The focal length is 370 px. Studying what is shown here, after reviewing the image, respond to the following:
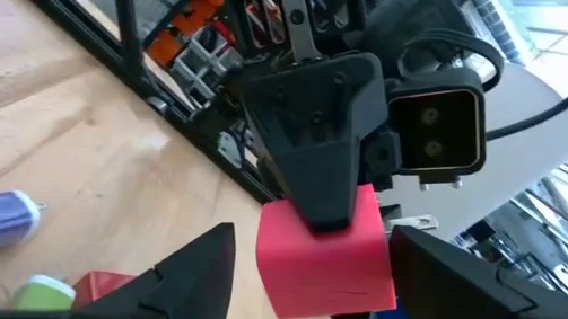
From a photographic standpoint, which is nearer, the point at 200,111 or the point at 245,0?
the point at 245,0

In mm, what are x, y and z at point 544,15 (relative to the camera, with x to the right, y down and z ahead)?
(2646, -1465, 3799)

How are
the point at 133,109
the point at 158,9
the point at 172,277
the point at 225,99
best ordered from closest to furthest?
the point at 172,277 < the point at 133,109 < the point at 225,99 < the point at 158,9

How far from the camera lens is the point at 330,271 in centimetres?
10.7

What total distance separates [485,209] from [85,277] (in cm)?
49.1

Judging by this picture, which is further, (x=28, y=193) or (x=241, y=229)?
(x=241, y=229)

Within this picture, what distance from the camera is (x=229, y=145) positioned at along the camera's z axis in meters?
0.62

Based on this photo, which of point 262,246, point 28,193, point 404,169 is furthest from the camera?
point 28,193

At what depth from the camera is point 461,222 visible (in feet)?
1.68

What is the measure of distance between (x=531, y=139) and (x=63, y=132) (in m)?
0.56

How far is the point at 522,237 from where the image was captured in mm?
4112

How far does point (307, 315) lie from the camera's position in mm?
115

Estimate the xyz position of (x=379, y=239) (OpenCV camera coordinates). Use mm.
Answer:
(27, 23, 104)

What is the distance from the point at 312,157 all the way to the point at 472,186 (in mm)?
446

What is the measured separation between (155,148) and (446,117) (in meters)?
0.38

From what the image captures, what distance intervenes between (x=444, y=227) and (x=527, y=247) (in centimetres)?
443.9

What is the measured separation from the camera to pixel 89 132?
390mm

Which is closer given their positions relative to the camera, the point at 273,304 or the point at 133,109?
the point at 273,304

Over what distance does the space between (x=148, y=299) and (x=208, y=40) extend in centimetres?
232.8

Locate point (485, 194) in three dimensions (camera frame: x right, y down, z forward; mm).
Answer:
(274, 48, 500)

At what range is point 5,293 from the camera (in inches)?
8.36

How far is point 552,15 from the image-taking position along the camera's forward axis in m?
3.77

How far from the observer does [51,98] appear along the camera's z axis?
37.7 cm
